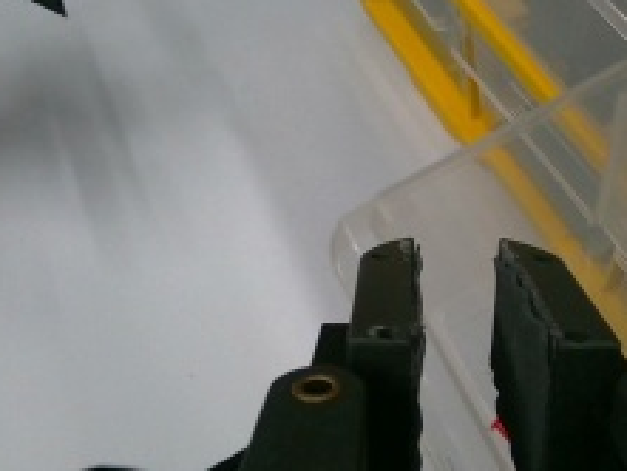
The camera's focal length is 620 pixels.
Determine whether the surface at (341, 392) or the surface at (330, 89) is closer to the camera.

surface at (341, 392)

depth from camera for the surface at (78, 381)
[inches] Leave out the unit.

14.5

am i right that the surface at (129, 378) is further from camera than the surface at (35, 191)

no

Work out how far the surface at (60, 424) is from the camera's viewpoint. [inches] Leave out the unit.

14.2

